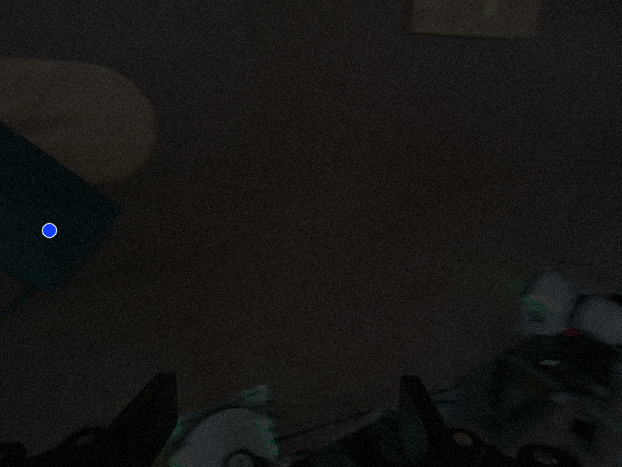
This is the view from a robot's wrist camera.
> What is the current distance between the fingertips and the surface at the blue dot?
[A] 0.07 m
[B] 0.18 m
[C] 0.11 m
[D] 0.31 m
B
